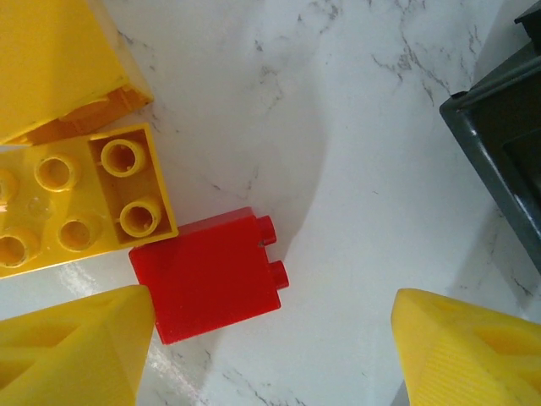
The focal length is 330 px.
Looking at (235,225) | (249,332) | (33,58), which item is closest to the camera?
(33,58)

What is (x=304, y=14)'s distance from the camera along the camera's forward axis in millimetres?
105

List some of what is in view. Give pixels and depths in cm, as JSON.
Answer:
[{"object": "red lego", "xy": [211, 275], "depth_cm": 9.9}]

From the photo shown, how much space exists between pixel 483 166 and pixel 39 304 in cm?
14.3

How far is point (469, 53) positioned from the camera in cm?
11.5

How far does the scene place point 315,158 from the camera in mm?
113

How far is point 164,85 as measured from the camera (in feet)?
0.336

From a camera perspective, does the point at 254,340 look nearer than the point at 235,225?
No

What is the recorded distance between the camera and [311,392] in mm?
128

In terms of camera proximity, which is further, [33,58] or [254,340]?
[254,340]

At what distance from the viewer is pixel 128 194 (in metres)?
0.090

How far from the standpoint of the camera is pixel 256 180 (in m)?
0.112

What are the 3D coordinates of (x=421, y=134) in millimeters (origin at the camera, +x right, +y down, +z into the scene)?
(54, -24, 118)

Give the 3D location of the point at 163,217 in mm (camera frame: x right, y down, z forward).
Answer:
(-30, 5, 93)

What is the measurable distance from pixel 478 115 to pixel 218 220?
0.077 metres

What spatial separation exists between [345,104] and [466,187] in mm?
57

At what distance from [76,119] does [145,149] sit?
0.072ft

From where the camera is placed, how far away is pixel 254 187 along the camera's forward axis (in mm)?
112
